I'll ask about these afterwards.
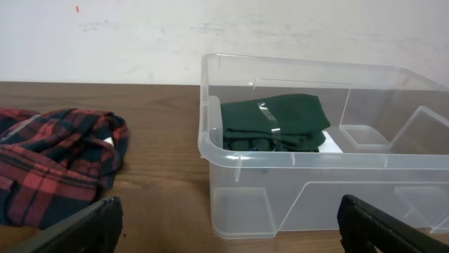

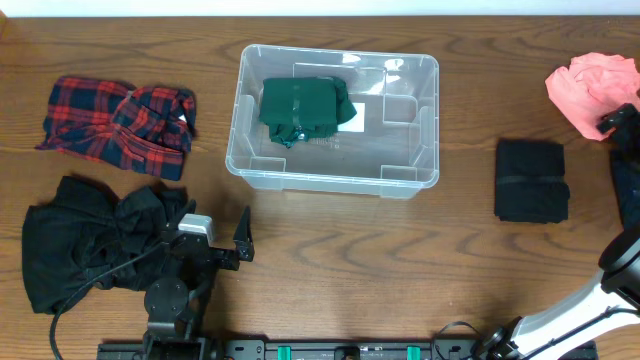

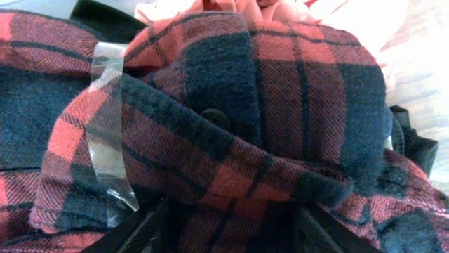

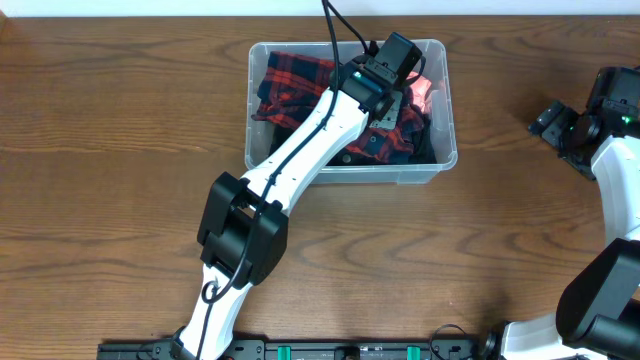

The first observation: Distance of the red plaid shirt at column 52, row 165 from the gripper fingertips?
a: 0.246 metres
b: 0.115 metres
a
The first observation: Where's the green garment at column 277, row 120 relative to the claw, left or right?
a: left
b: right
b
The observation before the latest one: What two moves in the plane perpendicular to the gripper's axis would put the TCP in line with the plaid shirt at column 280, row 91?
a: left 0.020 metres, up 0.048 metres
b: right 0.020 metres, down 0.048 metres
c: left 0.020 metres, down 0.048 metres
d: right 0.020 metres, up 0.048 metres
d
